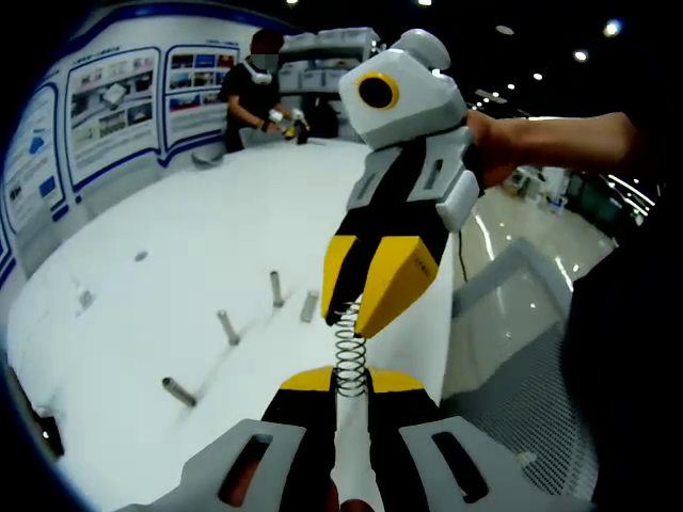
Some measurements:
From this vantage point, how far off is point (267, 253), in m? 0.399 m
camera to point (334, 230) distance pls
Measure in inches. 19.0 in
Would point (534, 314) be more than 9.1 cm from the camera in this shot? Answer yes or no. yes
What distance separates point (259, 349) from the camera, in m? 0.249 m
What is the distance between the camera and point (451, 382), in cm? 25.3 cm
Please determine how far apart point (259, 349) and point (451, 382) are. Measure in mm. 257 mm
